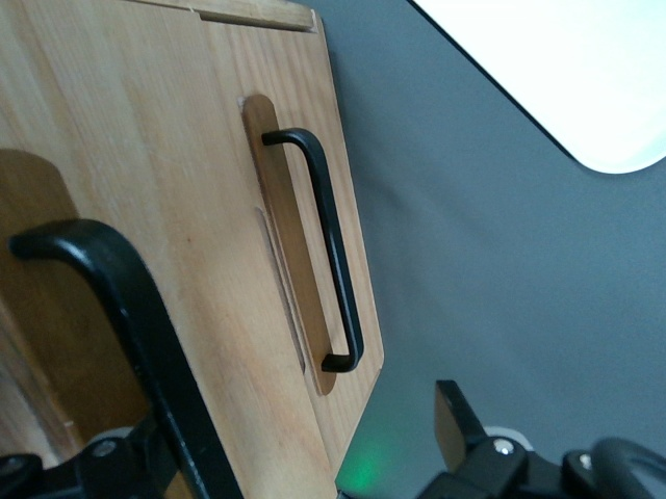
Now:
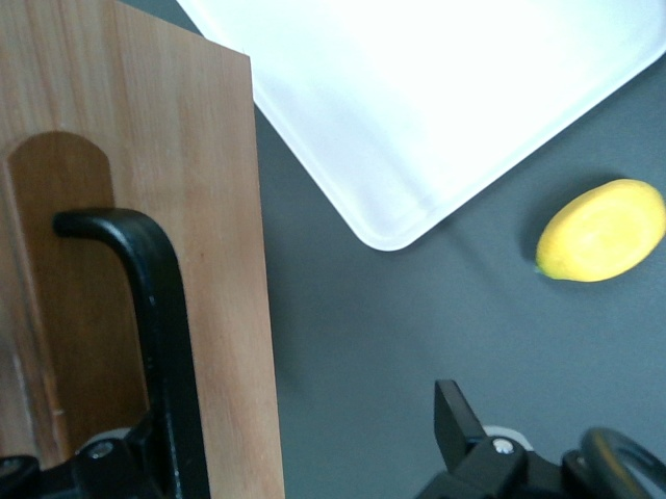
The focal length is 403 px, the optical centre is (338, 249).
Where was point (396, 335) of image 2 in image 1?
[622, 273]
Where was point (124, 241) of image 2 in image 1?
moved
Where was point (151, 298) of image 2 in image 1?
on the gripper
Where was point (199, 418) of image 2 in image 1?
on the gripper
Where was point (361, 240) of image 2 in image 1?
[582, 165]
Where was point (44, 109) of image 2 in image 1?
out of view
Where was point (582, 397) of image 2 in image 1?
out of view
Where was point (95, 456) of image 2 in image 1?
on the gripper
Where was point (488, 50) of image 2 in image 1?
out of view
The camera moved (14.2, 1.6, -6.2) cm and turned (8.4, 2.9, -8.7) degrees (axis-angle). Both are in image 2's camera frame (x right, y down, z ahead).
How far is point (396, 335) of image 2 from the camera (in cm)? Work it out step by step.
In image 1: (622, 273)
Lens distortion: small
With the camera's turn undone = (622, 273) rotated by (-8.4, -2.9, 8.7) degrees = (588, 373)
Disparity in x = 588 - 396 = 192 px
Pixels from centre = 588 - 338 = 250 px
Depth = (focal length * move right - pixels from centre * move ahead) / disparity = (403 * 14.2 - 250 * (-6.2)) / 192 = (5722.6 - (-1550)) / 192 = 7272.6 / 192 = 37.9 cm
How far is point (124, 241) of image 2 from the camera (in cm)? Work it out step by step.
In image 1: it moved, so can't triangulate
Depth ~ 10.9 cm
